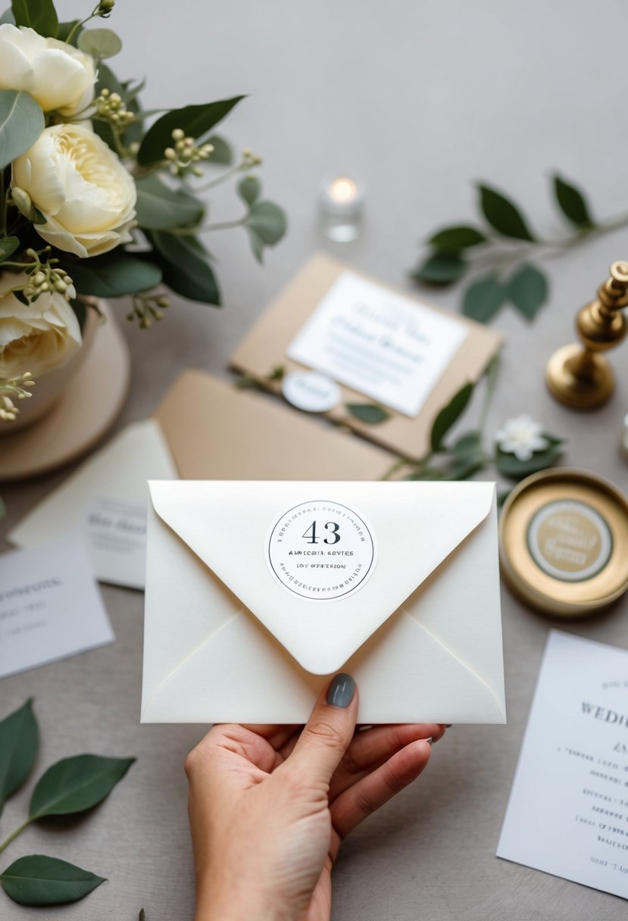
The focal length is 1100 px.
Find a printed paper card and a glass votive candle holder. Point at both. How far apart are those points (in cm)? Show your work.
Printed paper card: pixel (379, 344), depth ≈ 80.9 cm
Glass votive candle holder: pixel (342, 208), depth ≈ 82.8 cm
Difference in the image plane ≈ 10.7 cm
Depth difference = 82.8 - 80.9 = 1.9 cm
Straight-line distance = sqrt(difference in the image plane^2 + depth difference^2) = sqrt(10.7^2 + 1.9^2) = 10.9 cm
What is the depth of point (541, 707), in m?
0.721
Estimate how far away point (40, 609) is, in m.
0.747
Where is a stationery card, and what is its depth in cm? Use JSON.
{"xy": [367, 349], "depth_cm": 80.9}
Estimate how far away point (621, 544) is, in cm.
73.7
